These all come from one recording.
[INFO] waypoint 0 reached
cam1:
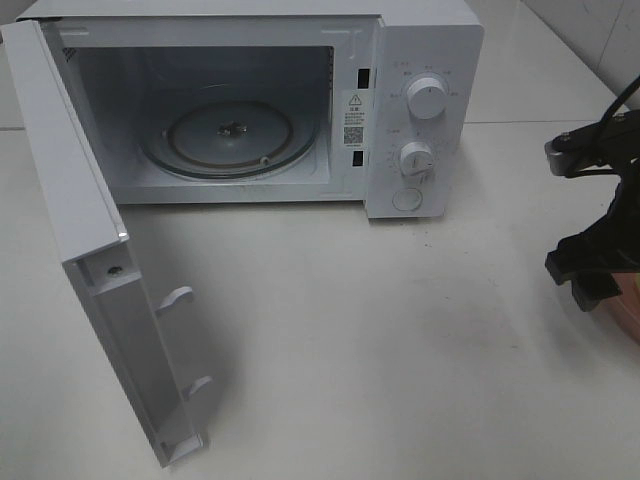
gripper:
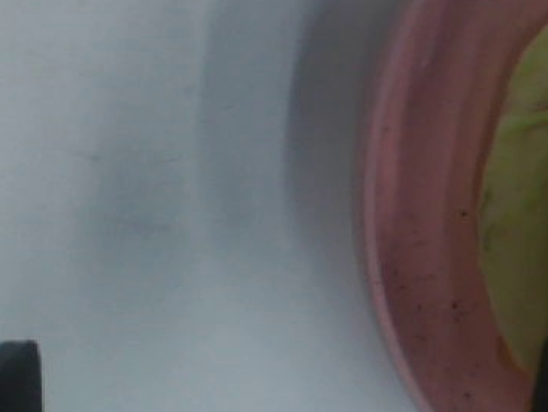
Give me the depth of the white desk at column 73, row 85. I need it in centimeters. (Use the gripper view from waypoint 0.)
19.5

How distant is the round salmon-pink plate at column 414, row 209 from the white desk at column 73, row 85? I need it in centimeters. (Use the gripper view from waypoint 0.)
9.7

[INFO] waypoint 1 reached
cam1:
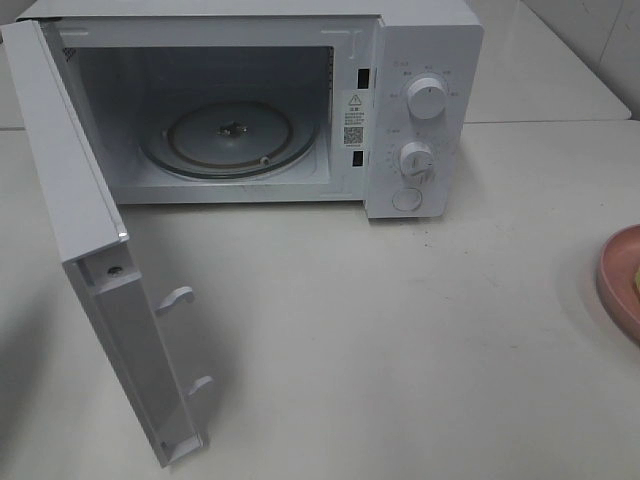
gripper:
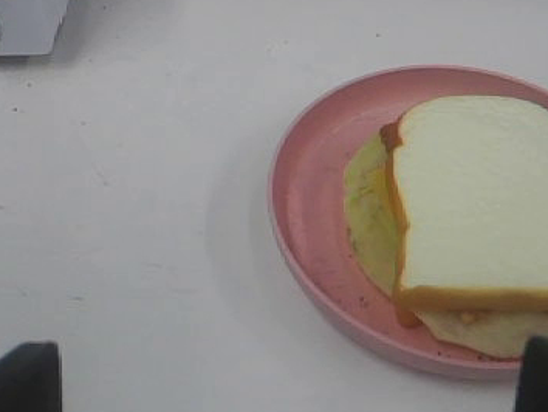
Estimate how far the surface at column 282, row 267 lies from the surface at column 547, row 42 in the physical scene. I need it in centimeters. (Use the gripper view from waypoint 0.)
9.2

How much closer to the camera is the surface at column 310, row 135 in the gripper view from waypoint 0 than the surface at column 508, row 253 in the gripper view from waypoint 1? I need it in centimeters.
15.0

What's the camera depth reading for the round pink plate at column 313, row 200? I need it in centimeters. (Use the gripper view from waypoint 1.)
43.7

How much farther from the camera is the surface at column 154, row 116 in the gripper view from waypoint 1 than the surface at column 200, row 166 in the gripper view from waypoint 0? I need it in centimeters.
28.9

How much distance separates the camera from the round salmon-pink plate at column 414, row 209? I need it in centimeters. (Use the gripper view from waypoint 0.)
21.6

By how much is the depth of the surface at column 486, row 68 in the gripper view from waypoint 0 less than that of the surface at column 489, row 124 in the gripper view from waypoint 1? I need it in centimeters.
21.0

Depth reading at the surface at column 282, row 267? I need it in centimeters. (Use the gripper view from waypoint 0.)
21.8

